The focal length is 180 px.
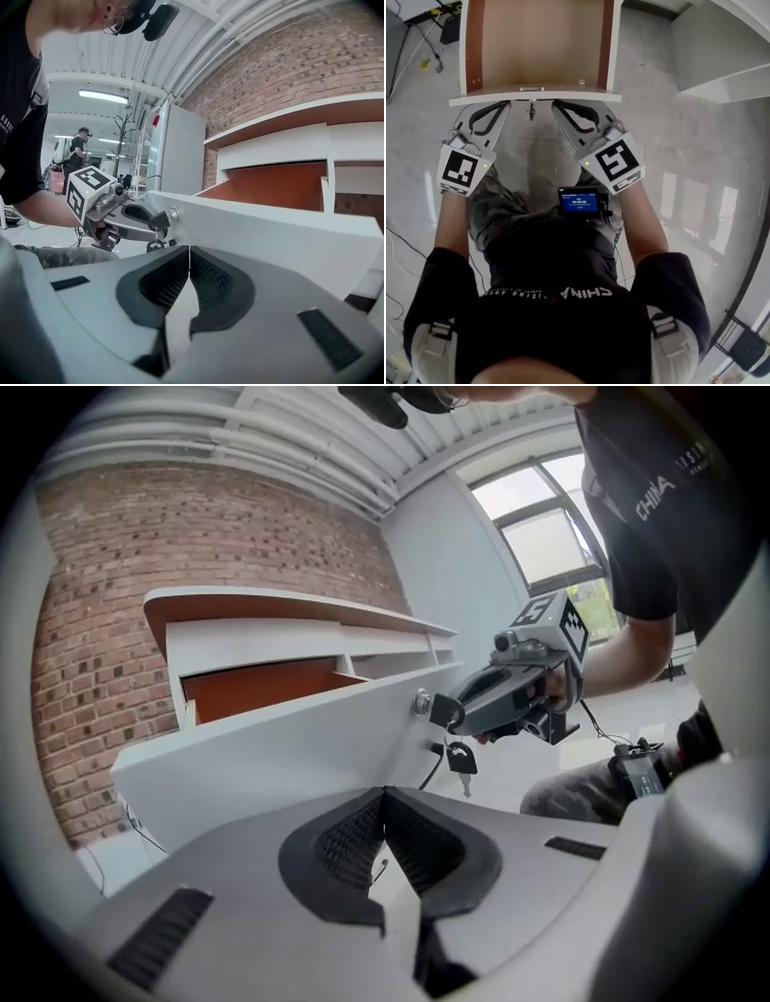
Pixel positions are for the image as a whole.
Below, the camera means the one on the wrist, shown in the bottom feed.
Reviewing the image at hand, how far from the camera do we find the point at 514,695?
0.479 feet

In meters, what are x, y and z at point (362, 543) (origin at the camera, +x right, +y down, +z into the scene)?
(-0.231, -1.555, 1.560)

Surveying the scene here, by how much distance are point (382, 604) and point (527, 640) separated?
1.64 metres

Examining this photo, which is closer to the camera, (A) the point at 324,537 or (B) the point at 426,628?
(B) the point at 426,628

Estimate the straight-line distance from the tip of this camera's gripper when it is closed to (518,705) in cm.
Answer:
13.0

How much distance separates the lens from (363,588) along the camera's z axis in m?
1.44

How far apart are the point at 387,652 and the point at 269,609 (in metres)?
0.36

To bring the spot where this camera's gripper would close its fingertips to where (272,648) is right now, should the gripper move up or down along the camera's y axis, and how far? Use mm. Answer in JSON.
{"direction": "up", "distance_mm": 131}

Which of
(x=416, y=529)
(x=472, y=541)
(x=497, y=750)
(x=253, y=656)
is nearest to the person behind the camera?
(x=253, y=656)

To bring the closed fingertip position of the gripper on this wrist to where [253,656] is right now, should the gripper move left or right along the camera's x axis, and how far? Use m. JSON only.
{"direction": "left", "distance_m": 0.218}

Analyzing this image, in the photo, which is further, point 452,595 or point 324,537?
point 452,595

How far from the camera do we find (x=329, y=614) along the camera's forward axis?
1.161 ft

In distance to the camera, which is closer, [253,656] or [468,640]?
[253,656]

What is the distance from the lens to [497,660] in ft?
0.71

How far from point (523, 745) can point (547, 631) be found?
45.22 inches

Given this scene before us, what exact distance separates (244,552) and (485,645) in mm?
2019

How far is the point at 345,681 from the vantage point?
384 millimetres

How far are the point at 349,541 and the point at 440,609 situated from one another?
1131 mm

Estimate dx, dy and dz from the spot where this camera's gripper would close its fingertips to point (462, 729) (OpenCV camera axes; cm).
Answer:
(6.1, -2.2, 4.3)

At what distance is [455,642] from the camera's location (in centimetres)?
179.7

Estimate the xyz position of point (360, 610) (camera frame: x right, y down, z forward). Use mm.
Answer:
(-55, -186, 378)

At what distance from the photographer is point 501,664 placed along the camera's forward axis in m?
0.20

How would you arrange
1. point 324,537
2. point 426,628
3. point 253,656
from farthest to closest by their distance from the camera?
point 324,537 → point 426,628 → point 253,656

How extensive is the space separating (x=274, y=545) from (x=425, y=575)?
1520mm

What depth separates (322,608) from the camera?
31.4 centimetres

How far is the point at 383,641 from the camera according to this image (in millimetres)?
549

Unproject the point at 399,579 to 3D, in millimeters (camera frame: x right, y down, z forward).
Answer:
(177, -1364, 1960)
